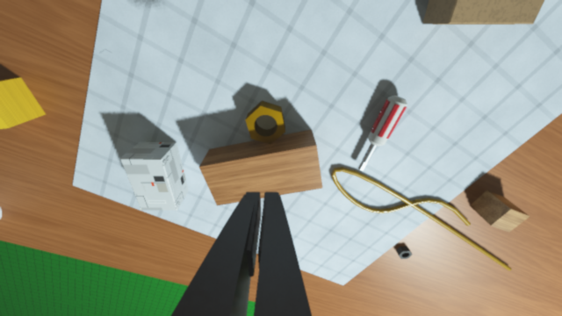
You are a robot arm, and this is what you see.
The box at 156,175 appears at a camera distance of 20.3 cm.
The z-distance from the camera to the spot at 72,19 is 17.2 cm.
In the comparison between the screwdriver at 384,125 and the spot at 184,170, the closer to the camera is the screwdriver at 384,125.
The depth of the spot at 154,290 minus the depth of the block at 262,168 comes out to 128.3 cm.
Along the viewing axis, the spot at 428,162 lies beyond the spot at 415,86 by 4.0 cm.
